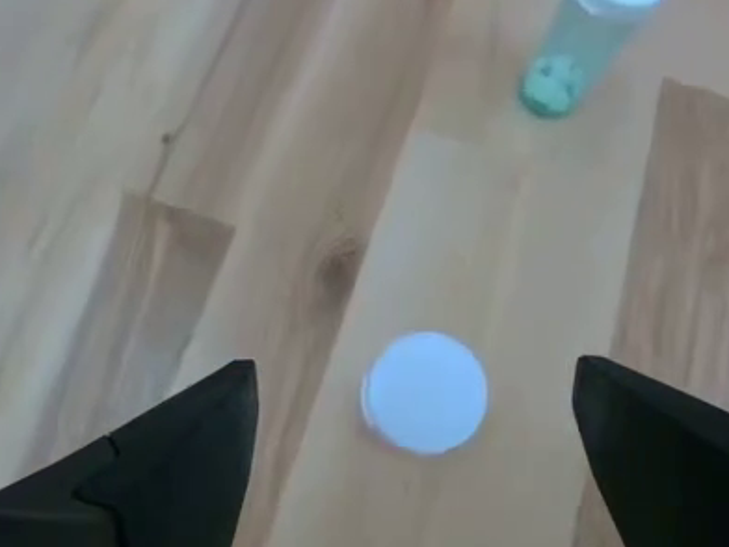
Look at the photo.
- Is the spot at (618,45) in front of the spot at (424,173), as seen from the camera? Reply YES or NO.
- YES
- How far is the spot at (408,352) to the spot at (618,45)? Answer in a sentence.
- The distance from the spot at (408,352) to the spot at (618,45) is 12.4 centimeters.
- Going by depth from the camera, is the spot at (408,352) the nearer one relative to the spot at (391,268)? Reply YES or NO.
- YES
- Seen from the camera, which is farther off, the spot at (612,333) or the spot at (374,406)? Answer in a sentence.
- Of the spot at (612,333) and the spot at (374,406), the more remote from the camera is the spot at (612,333).
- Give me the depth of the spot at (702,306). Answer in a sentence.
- Looking through the camera, the spot at (702,306) is about 21.0 centimeters away.
